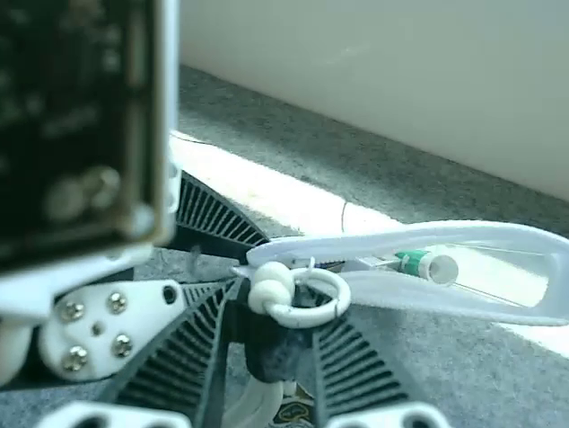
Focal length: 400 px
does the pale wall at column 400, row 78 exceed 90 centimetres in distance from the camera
no

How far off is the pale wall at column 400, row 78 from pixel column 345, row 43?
7.6 centimetres

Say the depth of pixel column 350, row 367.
8.8 centimetres

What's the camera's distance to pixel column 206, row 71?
57.5 centimetres

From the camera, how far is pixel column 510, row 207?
44.0 centimetres

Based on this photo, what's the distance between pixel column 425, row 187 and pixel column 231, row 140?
22.4 centimetres

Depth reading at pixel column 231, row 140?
46.1 centimetres

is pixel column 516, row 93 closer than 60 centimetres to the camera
yes

